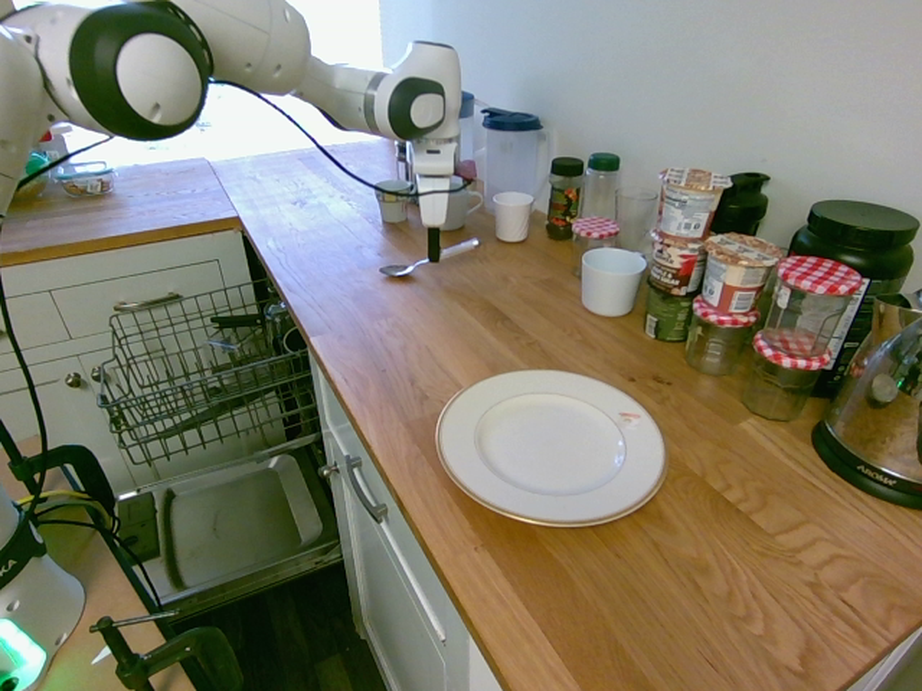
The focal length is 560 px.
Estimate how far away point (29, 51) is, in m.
0.45
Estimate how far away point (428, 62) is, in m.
0.80
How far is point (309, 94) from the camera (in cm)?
77.2
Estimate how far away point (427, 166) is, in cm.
84.1
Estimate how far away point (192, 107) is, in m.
0.49
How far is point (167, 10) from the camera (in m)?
0.47
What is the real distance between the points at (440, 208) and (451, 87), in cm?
17.7
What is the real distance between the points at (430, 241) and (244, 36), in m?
0.47
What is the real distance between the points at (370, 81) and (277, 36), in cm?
21.6
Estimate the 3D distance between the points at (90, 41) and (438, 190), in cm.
49.9
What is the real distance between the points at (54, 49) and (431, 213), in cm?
51.1
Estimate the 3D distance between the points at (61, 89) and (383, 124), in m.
0.41
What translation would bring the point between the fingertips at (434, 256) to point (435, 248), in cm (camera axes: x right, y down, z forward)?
0.4, -1.2, -2.4
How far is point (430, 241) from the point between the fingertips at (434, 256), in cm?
4.1
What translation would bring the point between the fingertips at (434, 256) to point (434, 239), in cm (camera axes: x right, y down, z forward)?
0.2, -2.5, -3.6
